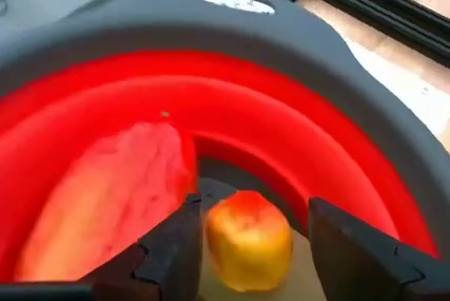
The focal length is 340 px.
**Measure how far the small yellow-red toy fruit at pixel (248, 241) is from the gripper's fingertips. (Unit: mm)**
13mm

